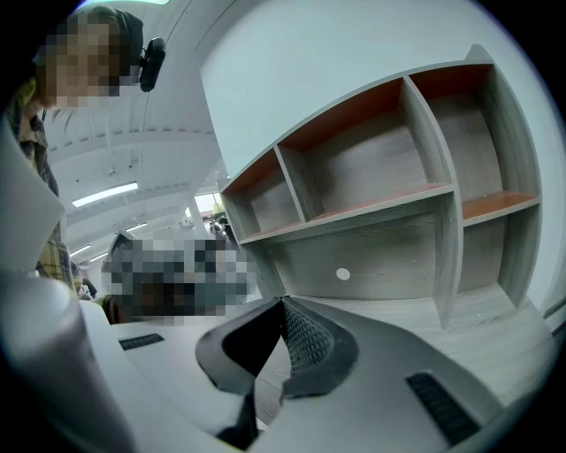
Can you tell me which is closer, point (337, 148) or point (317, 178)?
point (337, 148)

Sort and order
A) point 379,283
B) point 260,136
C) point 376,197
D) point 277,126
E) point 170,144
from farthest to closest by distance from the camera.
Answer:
1. point 170,144
2. point 260,136
3. point 277,126
4. point 379,283
5. point 376,197

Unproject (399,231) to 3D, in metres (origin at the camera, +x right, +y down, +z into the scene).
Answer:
(0.309, 0.006, 0.291)

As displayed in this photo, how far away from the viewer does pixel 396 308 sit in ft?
0.98

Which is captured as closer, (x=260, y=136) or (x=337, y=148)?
(x=337, y=148)

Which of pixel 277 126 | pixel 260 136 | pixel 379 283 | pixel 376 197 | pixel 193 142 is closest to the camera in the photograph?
pixel 376 197

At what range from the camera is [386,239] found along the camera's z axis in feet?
1.04

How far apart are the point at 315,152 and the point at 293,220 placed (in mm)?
244

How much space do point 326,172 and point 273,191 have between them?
0.21 m

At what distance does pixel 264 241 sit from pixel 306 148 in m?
0.41

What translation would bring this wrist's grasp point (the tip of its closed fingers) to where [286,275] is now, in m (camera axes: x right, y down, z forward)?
(0.022, 0.162, 0.489)

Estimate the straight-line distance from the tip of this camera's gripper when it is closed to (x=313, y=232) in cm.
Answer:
34.7

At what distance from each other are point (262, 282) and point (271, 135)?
1.905 feet

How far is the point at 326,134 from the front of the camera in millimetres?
301

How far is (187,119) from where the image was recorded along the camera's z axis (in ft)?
4.34

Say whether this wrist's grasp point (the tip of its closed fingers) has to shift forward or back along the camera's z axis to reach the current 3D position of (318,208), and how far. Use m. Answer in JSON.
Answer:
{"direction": "forward", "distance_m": 0.270}

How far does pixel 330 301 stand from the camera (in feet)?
1.55

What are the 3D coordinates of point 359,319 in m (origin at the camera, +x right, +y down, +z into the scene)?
(0.045, 0.054, 0.064)

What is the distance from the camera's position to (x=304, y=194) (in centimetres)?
32.9

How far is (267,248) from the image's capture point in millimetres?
604

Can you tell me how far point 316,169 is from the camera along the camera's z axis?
0.38 metres

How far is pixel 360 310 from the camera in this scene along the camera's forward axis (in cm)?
36.3

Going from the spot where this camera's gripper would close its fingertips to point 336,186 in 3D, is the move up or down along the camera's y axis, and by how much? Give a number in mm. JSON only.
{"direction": "up", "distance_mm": 178}

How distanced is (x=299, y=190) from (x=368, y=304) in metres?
0.43

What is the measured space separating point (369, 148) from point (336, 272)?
1.325 feet

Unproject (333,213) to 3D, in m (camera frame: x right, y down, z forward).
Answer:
(0.119, -0.036, 0.303)

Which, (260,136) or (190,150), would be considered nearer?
(260,136)
